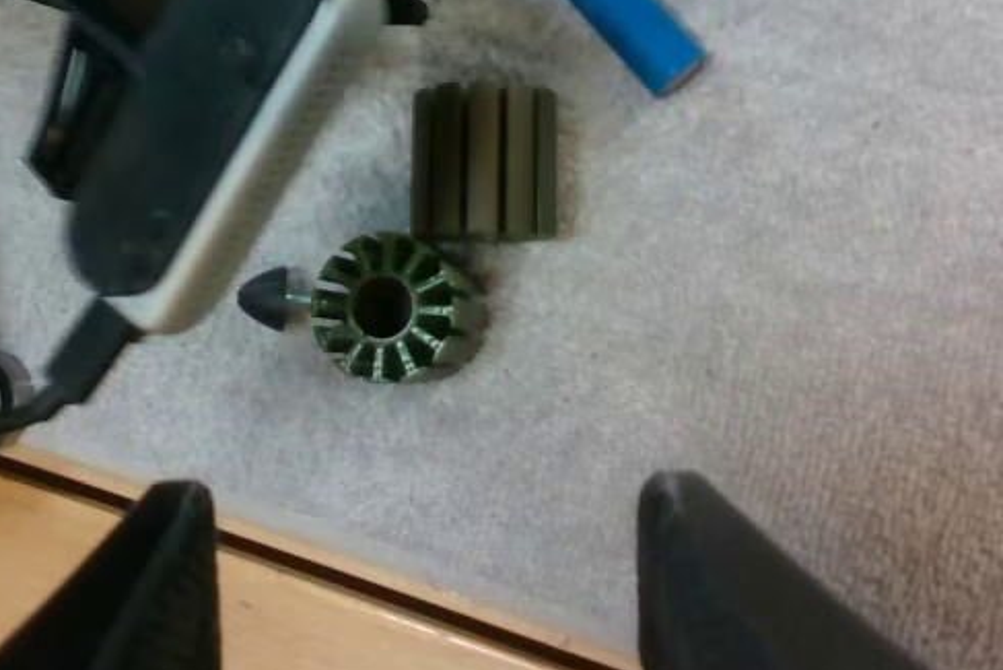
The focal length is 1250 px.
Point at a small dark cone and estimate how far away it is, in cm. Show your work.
Location: (264, 299)
Opposite edges: (262, 273), (262, 324)
Size in pixels = 324 - 273 = 51 px
Actual size ≈ 1.5 cm
Distance from the camera = focal length * actual size / size in pixels = 1250 * 1.5 / 51 = 36.8 cm
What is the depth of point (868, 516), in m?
0.32
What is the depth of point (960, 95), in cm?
32.8
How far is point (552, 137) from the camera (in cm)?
34.0
